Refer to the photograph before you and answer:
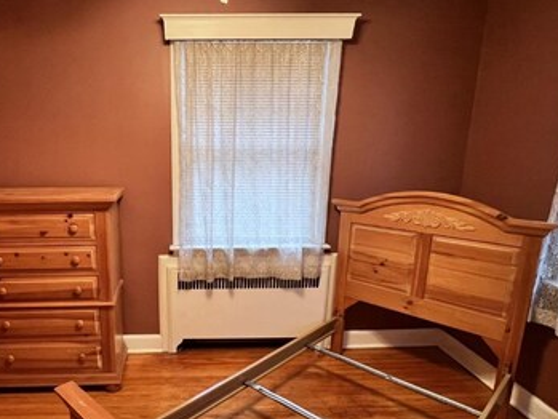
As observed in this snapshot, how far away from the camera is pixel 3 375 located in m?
1.91

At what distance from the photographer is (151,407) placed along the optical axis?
78.2 inches

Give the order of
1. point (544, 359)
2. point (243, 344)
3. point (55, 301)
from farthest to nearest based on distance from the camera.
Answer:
point (243, 344) → point (544, 359) → point (55, 301)

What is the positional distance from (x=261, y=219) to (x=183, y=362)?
1.10 metres

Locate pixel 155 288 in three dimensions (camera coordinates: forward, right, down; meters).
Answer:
(2.55, -0.88, 0.56)

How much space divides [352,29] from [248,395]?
2.23 m

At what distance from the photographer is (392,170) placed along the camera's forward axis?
112 inches

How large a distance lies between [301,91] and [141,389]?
207 cm

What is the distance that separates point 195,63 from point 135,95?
418 millimetres

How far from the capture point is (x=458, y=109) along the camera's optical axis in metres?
2.87

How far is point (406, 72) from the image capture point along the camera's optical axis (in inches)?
108

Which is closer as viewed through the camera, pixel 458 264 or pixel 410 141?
pixel 458 264

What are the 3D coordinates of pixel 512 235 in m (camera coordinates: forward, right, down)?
(2.08, 1.02, 0.14)

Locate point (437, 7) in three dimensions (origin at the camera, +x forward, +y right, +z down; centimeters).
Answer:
(274, 88, -120)

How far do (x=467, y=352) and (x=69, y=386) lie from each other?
100 inches

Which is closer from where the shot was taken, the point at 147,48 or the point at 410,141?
the point at 147,48

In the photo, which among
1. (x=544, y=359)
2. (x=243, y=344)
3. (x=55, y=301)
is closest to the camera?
(x=55, y=301)

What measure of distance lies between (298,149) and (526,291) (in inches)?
54.0

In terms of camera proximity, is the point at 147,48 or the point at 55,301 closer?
the point at 55,301

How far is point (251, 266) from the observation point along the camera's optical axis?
101 inches

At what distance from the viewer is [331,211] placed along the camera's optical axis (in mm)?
2768

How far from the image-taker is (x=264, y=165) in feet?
8.34

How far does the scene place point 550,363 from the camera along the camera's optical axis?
89.0 inches
